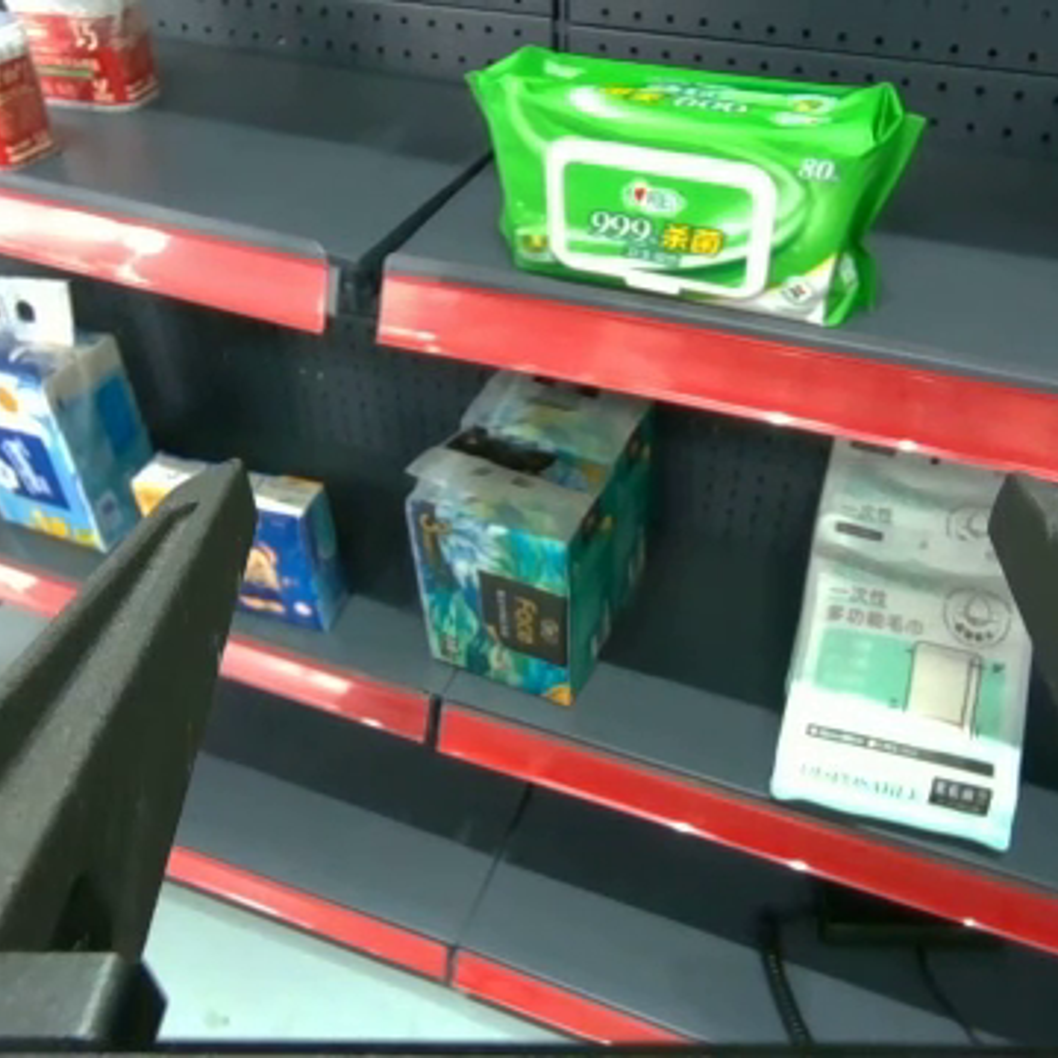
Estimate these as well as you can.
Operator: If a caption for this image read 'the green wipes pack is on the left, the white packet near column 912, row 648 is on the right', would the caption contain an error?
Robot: no
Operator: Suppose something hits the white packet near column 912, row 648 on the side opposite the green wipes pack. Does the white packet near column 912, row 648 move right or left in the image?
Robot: left
